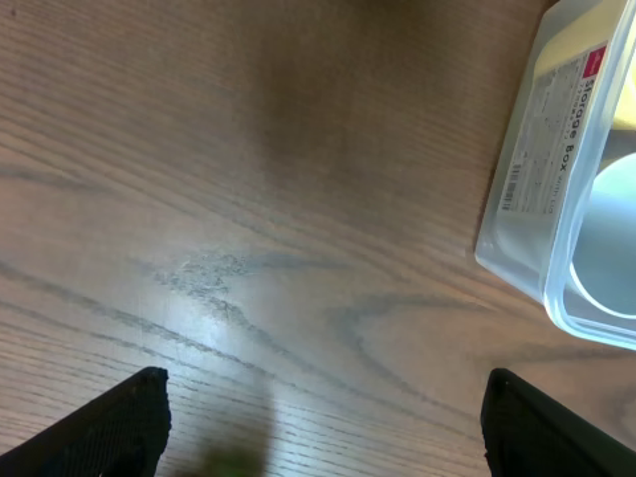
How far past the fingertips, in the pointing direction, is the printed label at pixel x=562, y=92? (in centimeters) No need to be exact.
14
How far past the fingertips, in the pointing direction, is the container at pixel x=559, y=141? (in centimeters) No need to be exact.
12
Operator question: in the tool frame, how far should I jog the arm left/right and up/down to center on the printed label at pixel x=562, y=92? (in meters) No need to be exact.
right: 0.11 / up: 0.05
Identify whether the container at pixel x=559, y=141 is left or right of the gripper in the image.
right
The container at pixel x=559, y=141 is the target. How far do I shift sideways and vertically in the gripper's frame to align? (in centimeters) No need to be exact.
right: 11 / up: 3
